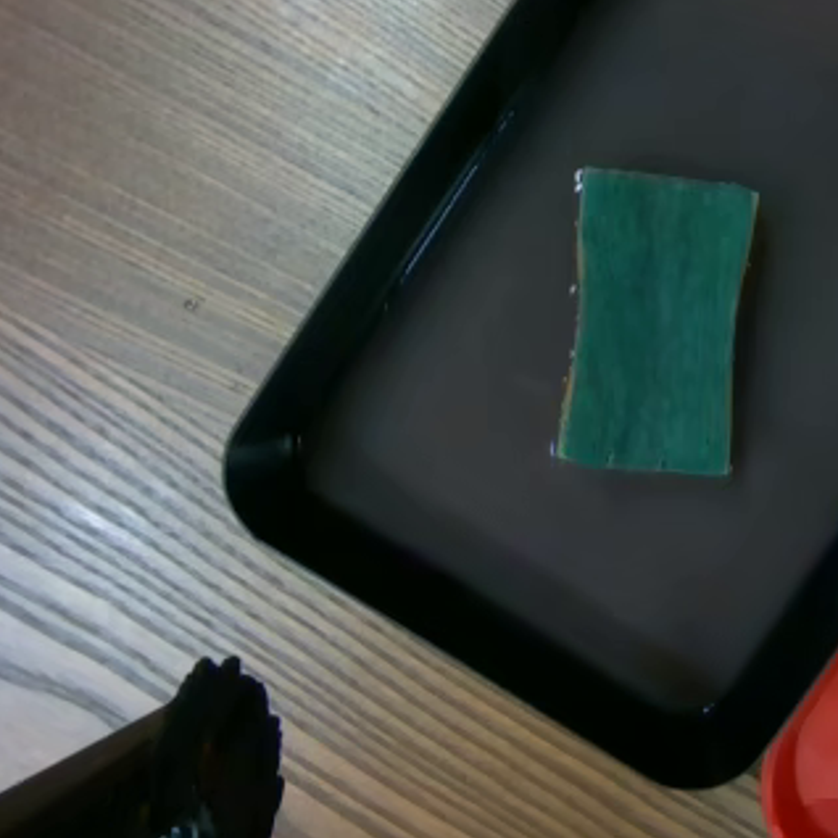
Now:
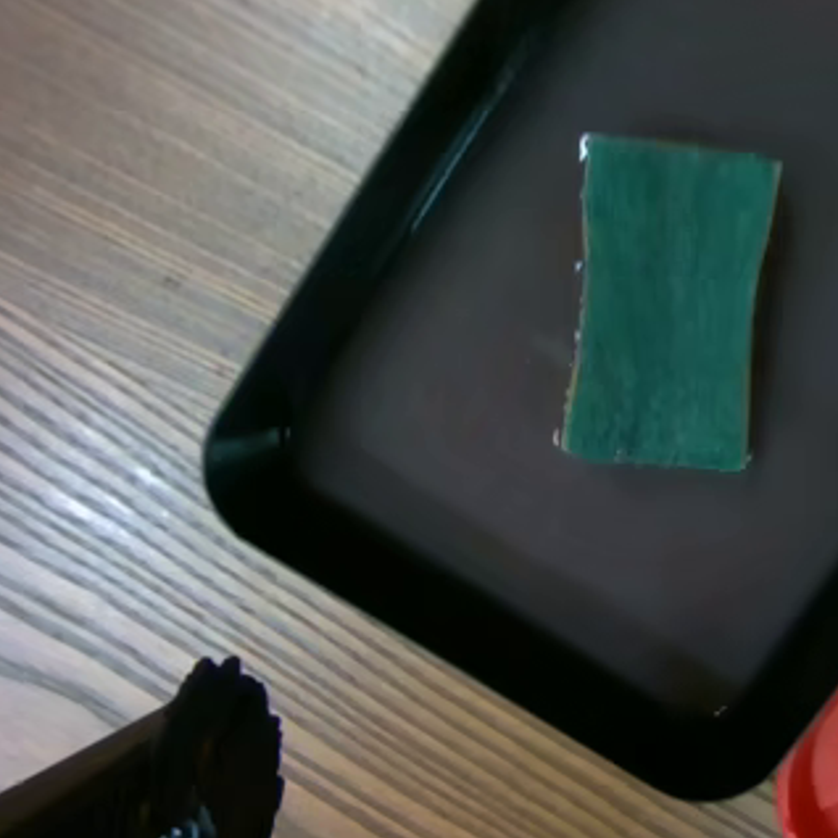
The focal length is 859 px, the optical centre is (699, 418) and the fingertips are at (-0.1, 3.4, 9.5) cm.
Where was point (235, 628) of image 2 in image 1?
[242, 634]
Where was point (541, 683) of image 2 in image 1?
[537, 682]
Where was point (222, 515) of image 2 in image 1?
[239, 519]
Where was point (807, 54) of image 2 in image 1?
[781, 94]
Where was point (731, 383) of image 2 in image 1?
[714, 394]
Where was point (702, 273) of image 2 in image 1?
[688, 293]
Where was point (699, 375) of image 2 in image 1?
[685, 387]
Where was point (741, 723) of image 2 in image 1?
[727, 717]
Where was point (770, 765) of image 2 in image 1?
[754, 756]
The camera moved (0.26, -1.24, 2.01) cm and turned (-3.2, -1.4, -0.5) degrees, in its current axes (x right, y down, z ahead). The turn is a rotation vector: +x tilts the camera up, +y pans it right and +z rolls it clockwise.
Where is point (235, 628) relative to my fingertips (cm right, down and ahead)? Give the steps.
Match in image 1: (242, 634)
Lens distortion: small
With the camera's turn undone = (242, 634) rotated by (3.2, 1.4, 0.5) degrees = (272, 578)
Parallax in y = 578 - 628 = -50 px
Pixels from centre = 578 - 418 = 160 px
Depth = (focal length × move down - pixels from centre × move ahead) / parallax = (859 × (-1.24) - 160 × 2.01) / (-50) = (-1065.16 - 321.6) / (-50) = -1386.76 / (-50) = 27.7 cm
Right of the camera ≈ -15.1 cm
Down from the camera ≈ 6.9 cm
Offset = (right, down, depth) - fingertips = (-15.1, 6.9, 27.7) - (-0.1, 3.4, 9.5) = (-15.0, 3.5, 18.2) cm
Between the fingers? no
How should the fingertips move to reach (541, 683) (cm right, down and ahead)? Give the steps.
Match in image 1: (537, 682)
Lens distortion: small
With the camera's turn undone = (537, 682) rotated by (3.2, 1.4, 0.5) degrees = (559, 628)
Parallax in y = 628 - 683 = -55 px
Pixels from centre = 628 - 418 = 210 px
Depth = (focal length × move down - pixels from centre × move ahead) / parallax = (859 × (-1.24) - 210 × 2.01) / (-55) = (-1065.16 - 422.1) / (-55) = -1487.26 / (-55) = 27.0 cm
Right of the camera = (x - centre x) × depth / focal length = (541 - 699) × 27.0 / 859 = -5.0 cm
Down from the camera = (y - centre y) × depth / focal length = (683 - 418) × 27.0 / 859 = 8.3 cm
Offset = (right, down, depth) - fingertips = (-5.0, 8.3, 27.0) - (-0.1, 3.4, 9.5) = (-4.9, 4.9, 17.5) cm
Between the fingers? no
